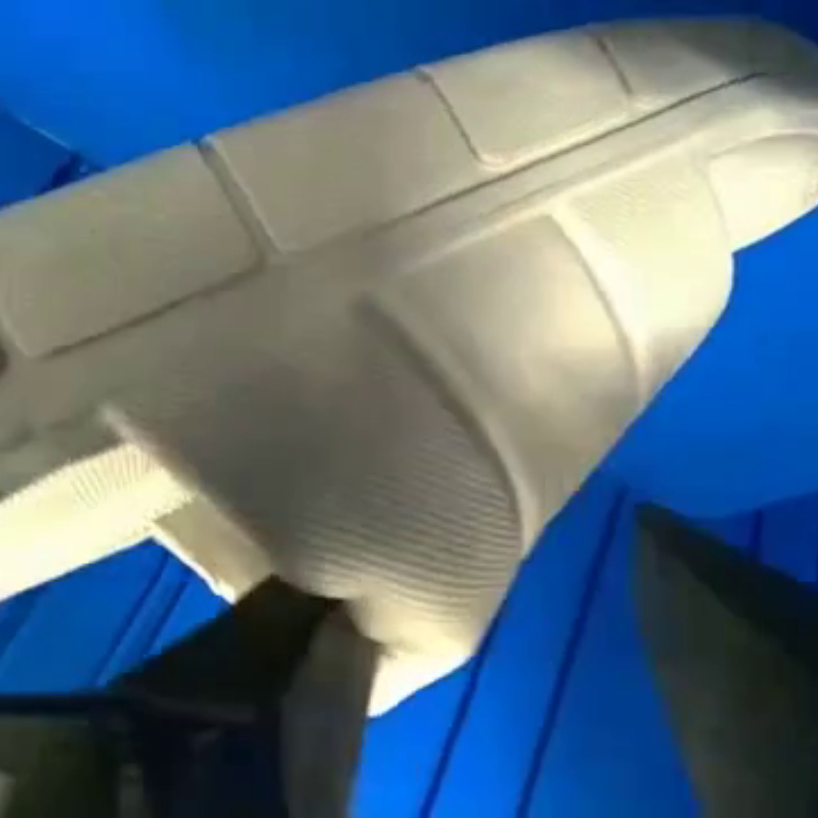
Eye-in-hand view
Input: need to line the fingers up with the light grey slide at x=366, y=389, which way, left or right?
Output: Left.
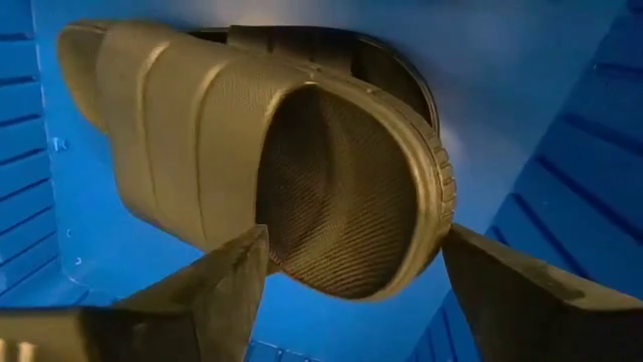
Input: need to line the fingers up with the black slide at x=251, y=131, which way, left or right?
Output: Left.
